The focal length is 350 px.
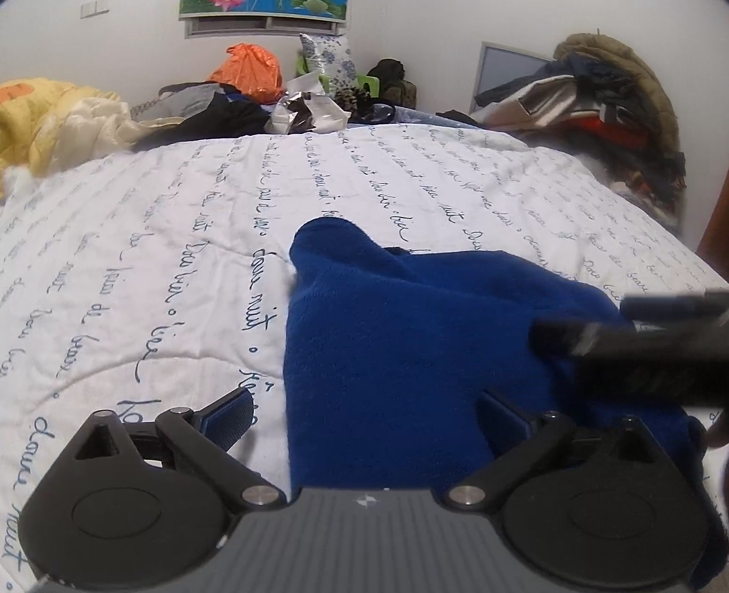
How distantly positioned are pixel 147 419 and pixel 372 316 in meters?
0.126

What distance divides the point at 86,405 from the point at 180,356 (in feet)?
0.217

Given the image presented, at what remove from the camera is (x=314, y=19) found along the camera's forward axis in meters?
1.866

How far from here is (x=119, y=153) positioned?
1.727ft

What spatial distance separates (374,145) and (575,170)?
0.462 meters

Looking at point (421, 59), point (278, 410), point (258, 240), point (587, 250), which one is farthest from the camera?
point (421, 59)

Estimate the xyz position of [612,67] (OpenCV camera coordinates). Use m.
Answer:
(1.177, -1.112, 1.095)

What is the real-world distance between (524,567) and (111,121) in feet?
2.758

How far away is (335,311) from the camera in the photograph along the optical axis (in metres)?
0.164

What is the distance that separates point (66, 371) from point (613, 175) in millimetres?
1898

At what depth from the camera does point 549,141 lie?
135.3cm

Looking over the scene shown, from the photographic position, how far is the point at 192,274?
0.242 meters

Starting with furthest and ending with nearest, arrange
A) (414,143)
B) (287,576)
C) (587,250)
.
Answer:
(414,143) > (587,250) > (287,576)

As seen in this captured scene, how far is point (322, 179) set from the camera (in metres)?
0.418

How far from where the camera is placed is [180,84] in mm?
1005

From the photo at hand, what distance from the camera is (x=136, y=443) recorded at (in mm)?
79

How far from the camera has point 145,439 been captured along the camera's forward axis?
0.080 metres

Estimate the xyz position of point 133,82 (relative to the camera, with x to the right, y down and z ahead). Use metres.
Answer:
(-1.303, -1.235, 1.401)

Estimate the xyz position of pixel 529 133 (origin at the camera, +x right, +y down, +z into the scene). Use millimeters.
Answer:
(750, -753, 1362)

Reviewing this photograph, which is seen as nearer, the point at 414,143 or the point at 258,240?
the point at 258,240

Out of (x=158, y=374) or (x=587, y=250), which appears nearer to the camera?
(x=158, y=374)

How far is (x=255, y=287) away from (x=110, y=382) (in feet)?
0.385
